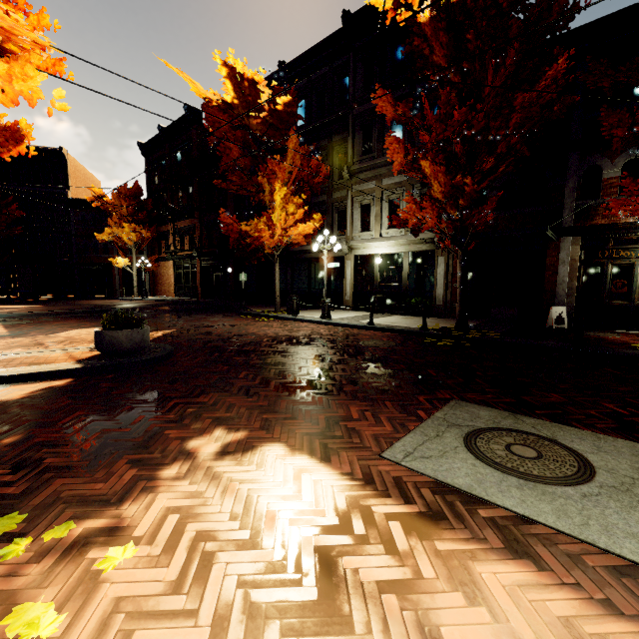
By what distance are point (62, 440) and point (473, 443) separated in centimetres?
433

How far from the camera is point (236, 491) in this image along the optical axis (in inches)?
101

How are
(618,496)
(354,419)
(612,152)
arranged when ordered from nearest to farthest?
1. (618,496)
2. (354,419)
3. (612,152)

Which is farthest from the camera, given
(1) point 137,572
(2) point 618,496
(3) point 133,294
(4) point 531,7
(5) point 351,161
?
(3) point 133,294

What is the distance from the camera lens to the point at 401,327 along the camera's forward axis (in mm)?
10945

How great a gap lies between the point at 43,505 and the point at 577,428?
17.1 feet

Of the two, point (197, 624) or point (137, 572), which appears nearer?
point (197, 624)

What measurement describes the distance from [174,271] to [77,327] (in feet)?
66.1

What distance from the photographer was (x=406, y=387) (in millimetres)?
5141

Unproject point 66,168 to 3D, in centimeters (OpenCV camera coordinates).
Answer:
(-2519, -1505, 3180)

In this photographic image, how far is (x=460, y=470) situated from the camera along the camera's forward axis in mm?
2850

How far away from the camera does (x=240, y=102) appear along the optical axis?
40.8ft

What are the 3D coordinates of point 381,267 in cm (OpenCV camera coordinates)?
(312, -262, 1598)

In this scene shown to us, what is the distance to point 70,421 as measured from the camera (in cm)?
383

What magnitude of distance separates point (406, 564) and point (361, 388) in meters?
3.19

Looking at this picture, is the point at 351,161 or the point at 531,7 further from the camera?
the point at 351,161

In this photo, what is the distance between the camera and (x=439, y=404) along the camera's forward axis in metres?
4.43

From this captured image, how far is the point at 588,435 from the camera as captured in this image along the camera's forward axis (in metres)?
3.52

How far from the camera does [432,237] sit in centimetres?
1375

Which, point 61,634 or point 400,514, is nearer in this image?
point 61,634

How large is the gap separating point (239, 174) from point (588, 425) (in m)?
18.4

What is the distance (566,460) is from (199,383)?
488 centimetres

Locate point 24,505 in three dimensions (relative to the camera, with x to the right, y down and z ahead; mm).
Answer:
(-2217, 1399, 2400)
